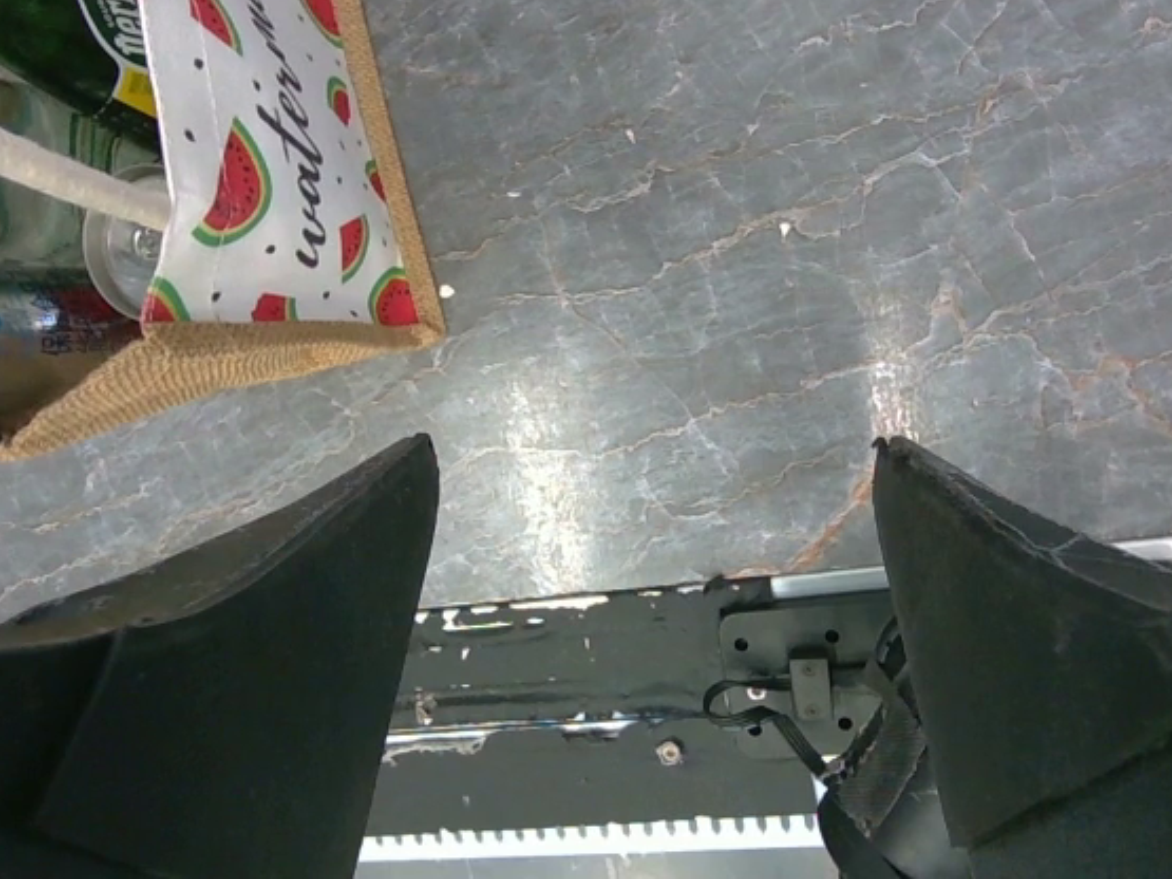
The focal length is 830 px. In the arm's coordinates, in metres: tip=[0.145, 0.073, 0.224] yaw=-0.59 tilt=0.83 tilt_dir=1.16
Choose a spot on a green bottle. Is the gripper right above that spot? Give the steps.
Green bottle: at (64, 22)
Where the gripper would land: (750, 376)
Gap right in the image ≈ -0.194 m
Gap up in the image ≈ 0.115 m
Image right, in the arm's axes = (cos(yaw), sin(yaw)) = (cos(-0.59), sin(-0.59)) = (0.831, -0.556)
Image up, in the arm's axes = (-sin(yaw), cos(yaw)) = (0.556, 0.831)
Move = gap right × image right + gap up × image up = -0.194 × (0.831, -0.556) + 0.115 × (0.556, 0.831) = (-0.097, 0.203) m
Target = tip + move = (0.145, 0.073) + (-0.097, 0.203) = (0.048, 0.276) m
Length of the move = √((-0.097)² + 0.203²) = 0.225 m
Lined up (within 0.02 m)? 0.225 ≥ 0.02, so no
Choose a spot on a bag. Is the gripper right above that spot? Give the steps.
Bag: at (182, 362)
Where the gripper would land: (750, 376)
Gap right in the image ≈ -0.160 m
Gap up in the image ≈ 0.013 m
Image right, in the arm's axes = (cos(yaw), sin(yaw)) = (cos(-0.59), sin(-0.59)) = (0.831, -0.556)
Image up, in the arm's axes = (-sin(yaw), cos(yaw)) = (0.556, 0.831)
Move = gap right × image right + gap up × image up = -0.160 × (0.831, -0.556) + 0.013 × (0.556, 0.831) = (-0.126, 0.100) m
Target = tip + move = (0.145, 0.073) + (-0.126, 0.100) = (0.019, 0.173) m
Length of the move = √((-0.126)² + 0.100²) = 0.161 m
Lined up (within 0.02 m)? 0.161 ≥ 0.02, so no
